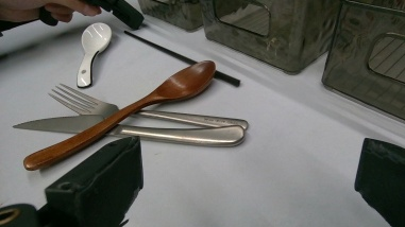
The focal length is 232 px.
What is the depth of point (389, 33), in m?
0.155
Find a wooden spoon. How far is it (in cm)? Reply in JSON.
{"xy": [127, 112], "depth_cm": 20.7}
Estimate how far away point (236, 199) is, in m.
0.152
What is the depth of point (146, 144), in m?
0.194
